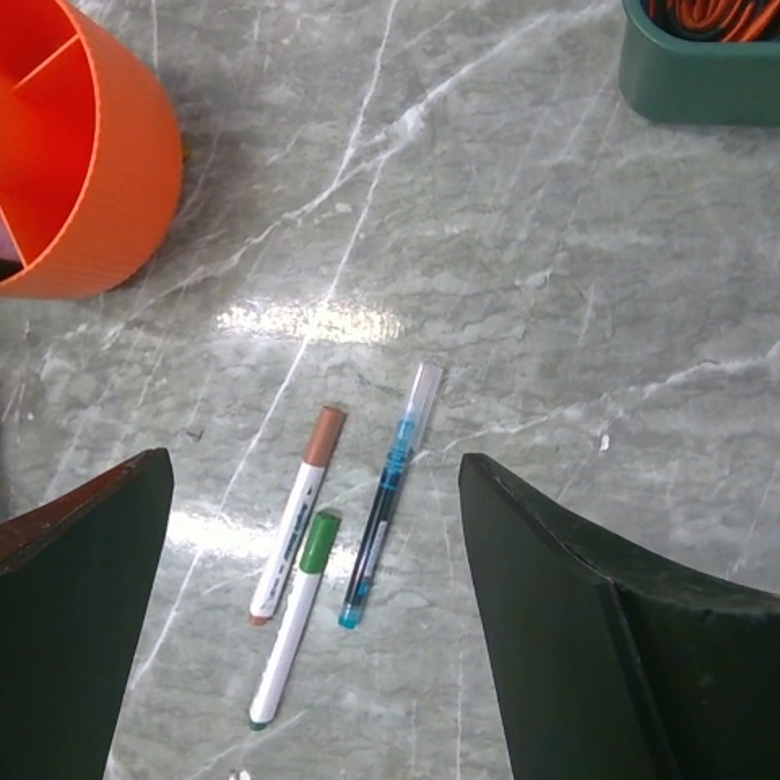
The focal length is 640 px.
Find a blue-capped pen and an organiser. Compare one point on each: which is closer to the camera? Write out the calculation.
Blue-capped pen: pixel (421, 397), depth ~ 31.7 cm
Organiser: pixel (17, 112), depth ~ 27.8 cm
Depths: 27.8 < 31.7
Closer: organiser
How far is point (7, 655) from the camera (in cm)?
7.8
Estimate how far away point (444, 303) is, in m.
0.32
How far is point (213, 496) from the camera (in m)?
0.36
